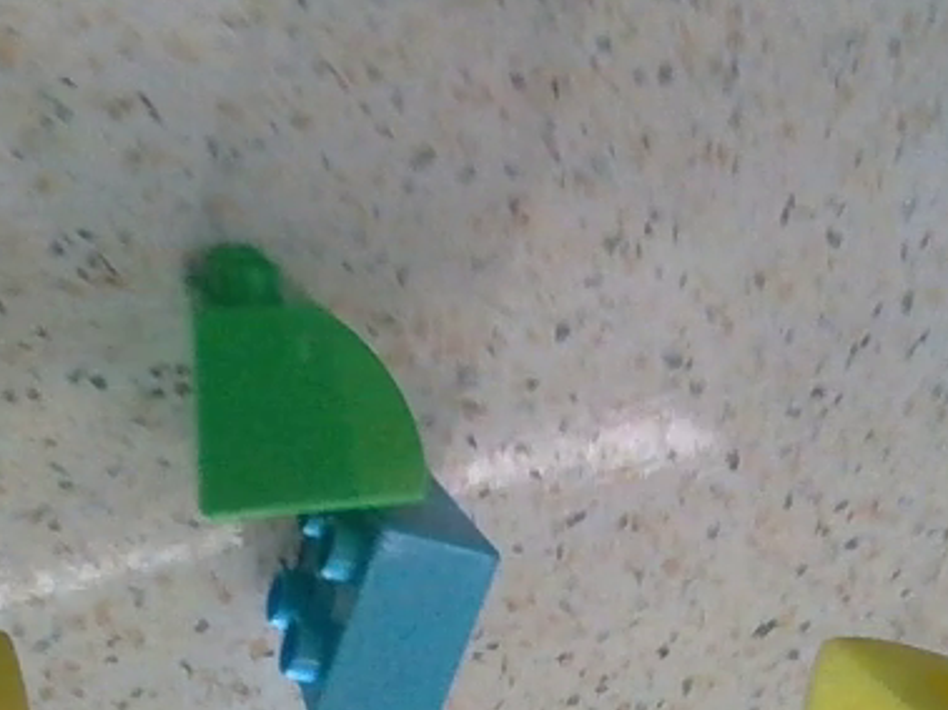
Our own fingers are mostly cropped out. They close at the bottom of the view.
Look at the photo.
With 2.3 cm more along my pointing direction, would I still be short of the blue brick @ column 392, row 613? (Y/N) Y
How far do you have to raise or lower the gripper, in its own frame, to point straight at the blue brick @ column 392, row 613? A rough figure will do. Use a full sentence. The TCP, moving up or down in gripper coordinates to center on the blue brick @ column 392, row 613, needs to go 3 cm down.
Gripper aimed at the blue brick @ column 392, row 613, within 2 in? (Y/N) Y
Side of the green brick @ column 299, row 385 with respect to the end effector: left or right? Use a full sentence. The lateral correction needed for the green brick @ column 299, row 385 is to the left.
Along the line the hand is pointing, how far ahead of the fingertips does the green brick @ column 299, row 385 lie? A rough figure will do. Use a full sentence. For the fingertips to be even with the green brick @ column 299, row 385, the arm must advance 4 cm.
